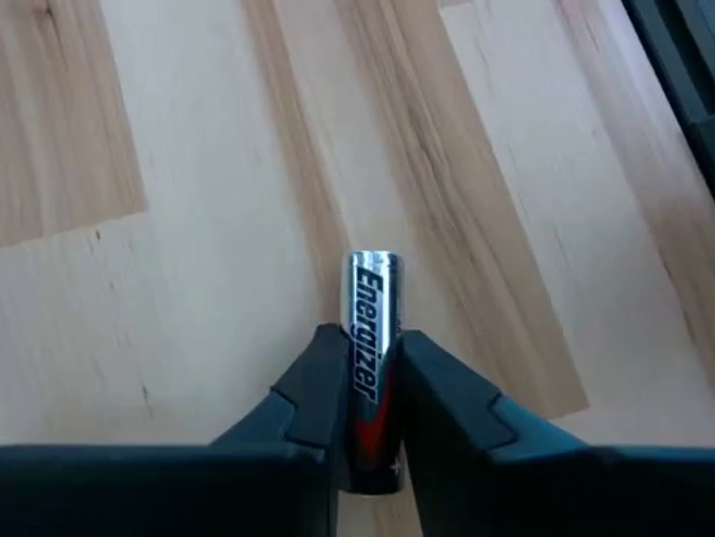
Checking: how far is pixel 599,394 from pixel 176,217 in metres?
0.094
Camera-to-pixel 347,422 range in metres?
0.084
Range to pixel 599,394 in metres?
0.102
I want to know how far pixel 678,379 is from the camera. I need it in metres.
0.105
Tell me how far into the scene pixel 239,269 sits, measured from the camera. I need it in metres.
0.094
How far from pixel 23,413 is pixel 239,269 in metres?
0.048
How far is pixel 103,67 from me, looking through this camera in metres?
0.096
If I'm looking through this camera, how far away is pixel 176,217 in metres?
0.094
